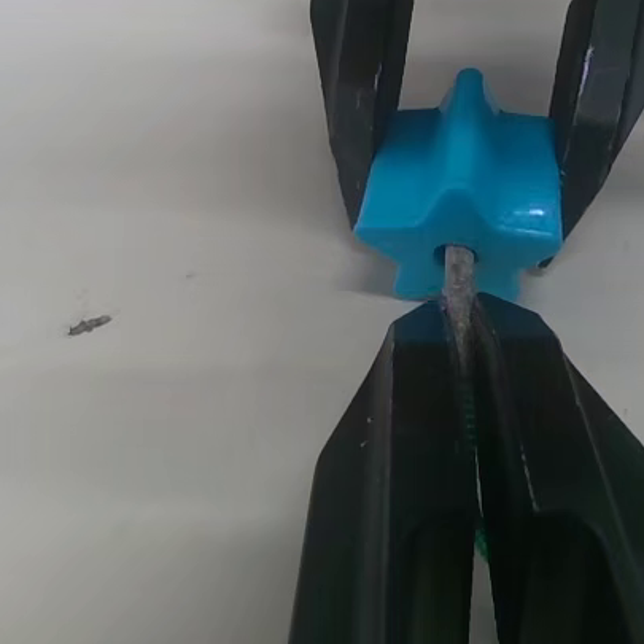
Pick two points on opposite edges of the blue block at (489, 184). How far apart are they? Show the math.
Real span ≈ 3.4 cm
Edges: (366, 184), (562, 184)
Span in pixels = 562 - 366 = 196 px
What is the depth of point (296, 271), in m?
0.127
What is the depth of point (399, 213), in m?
0.106
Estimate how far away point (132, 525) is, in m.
0.098
